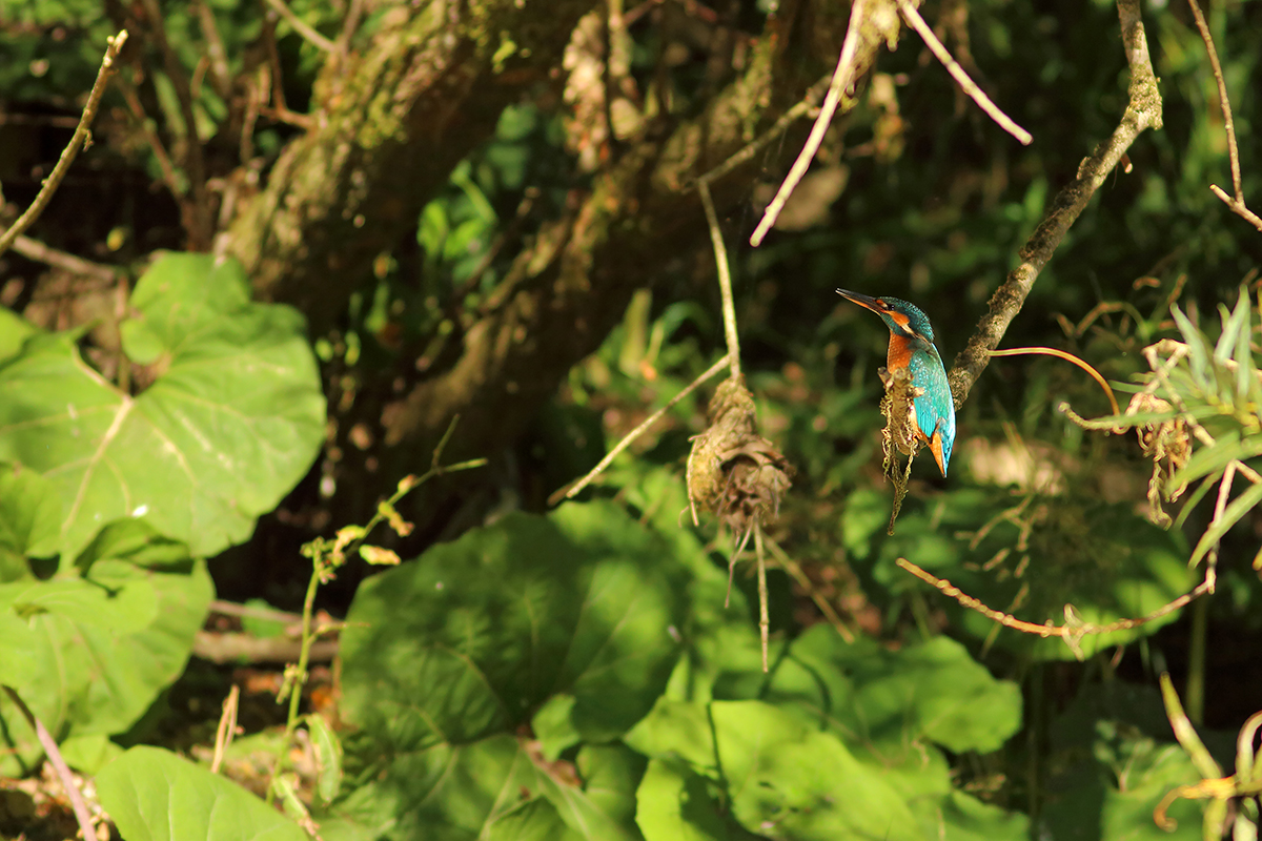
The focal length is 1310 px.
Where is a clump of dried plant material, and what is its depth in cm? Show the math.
Pixel: (736, 466)
Edges: (728, 377), (733, 561)
Size in pixels = sqrt((733 - 728)^2 + (561 - 377)^2) = 184 px
True size: about 15.8 cm
Depth = focal length * true size / size in pixels = 1310 * 15.8 / 184 = 112.5 cm
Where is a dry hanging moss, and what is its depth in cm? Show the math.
Pixel: (898, 432)
Edges: (891, 533), (901, 368)
Size in pixels = sqrt((901 - 891)^2 + (533 - 368)^2) = 165 px
True size: about 11.5 cm
Depth = focal length * true size / size in pixels = 1310 * 11.5 / 165 = 91.3 cm
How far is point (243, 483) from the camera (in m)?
1.600
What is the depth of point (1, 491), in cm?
142.3
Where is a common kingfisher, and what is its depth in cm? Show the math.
Pixel: (920, 370)
Edges: (888, 298), (945, 474)
Size in pixels = sqrt((945 - 888)^2 + (474 - 298)^2) = 185 px
True size: about 12.7 cm
Depth = focal length * true size / size in pixels = 1310 * 12.7 / 185 = 89.9 cm
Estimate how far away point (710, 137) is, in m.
1.617
